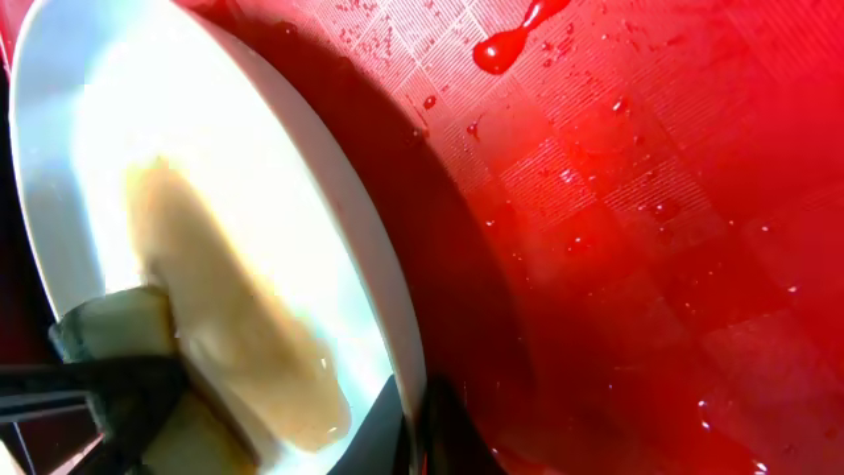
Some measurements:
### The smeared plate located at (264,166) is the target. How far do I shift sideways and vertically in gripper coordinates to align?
The gripper should go 3.7 cm left and 4.3 cm up.

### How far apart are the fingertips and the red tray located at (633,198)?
Close to 6.0 cm.

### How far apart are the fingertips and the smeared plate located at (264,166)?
Close to 6.4 cm.

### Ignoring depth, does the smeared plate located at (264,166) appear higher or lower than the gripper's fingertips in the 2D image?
In the 2D image, the smeared plate located at (264,166) appears higher than the gripper's fingertips.

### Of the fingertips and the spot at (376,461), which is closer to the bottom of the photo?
The spot at (376,461) is nearer the bottom of the photo than the fingertips.

